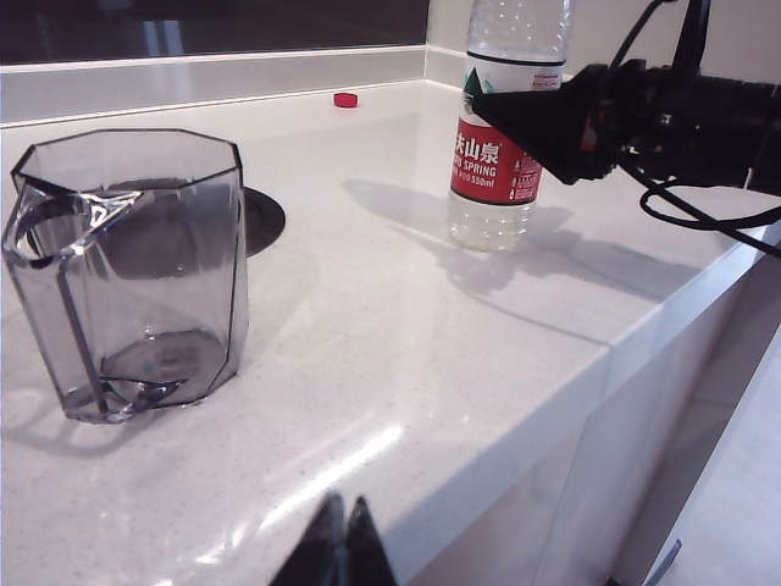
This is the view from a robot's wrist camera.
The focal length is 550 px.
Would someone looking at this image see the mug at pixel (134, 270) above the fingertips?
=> Yes.
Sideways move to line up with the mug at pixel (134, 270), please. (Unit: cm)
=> Looks like 8.3 cm left.
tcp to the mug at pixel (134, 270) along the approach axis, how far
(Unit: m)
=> Something like 0.105 m.
